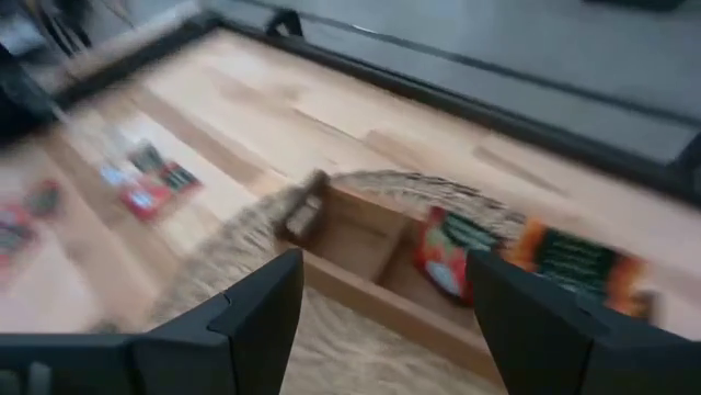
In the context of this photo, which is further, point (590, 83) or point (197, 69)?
point (590, 83)

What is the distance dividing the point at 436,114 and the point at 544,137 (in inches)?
4.88

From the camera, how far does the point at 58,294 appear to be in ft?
1.107

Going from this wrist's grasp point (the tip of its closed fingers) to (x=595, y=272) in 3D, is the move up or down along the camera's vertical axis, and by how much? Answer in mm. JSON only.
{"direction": "down", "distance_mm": 25}

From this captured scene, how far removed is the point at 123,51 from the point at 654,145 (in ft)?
6.065

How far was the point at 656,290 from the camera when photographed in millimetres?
274

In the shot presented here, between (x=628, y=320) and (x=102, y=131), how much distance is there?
60.9 cm

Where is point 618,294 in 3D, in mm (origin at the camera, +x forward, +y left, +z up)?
(202, -152, -54)

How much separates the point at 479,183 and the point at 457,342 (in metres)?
0.182

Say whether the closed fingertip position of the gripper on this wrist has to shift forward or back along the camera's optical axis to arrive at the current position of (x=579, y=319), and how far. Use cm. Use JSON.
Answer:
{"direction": "back", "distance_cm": 4.6}

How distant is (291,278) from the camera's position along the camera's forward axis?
3.58 inches

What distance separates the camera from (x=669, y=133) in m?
1.481

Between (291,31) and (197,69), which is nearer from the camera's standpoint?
(197,69)

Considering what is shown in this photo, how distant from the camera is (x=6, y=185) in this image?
1.471 feet

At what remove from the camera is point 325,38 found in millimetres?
2389

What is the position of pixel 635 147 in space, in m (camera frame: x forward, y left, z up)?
(1.455, -1.172, 0.214)

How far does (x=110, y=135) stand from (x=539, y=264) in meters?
0.545

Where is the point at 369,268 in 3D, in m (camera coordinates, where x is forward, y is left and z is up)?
(0.306, -0.015, -0.059)

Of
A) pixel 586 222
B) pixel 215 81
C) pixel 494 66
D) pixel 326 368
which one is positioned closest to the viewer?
pixel 326 368

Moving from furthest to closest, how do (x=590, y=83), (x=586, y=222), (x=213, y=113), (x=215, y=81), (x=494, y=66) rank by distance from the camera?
(x=494, y=66)
(x=590, y=83)
(x=215, y=81)
(x=213, y=113)
(x=586, y=222)

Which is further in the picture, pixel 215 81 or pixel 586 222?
pixel 215 81

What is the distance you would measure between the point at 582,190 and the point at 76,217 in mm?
538

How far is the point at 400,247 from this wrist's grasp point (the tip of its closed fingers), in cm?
19.6

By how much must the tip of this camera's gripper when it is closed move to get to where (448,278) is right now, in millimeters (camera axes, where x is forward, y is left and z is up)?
(150, -60, -39)

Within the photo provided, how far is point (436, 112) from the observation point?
1.439 feet

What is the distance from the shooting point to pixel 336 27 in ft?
8.127

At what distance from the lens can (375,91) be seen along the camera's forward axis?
0.481 metres
